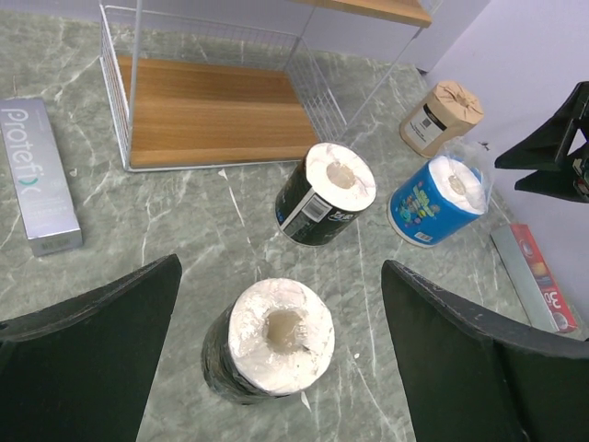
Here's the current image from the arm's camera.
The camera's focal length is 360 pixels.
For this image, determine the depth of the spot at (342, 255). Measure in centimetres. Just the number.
50.9
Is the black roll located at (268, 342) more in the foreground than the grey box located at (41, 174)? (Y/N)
Y
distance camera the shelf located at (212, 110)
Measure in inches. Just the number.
20.6
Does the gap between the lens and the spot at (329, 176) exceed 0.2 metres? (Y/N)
Y
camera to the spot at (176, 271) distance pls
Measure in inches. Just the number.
5.9
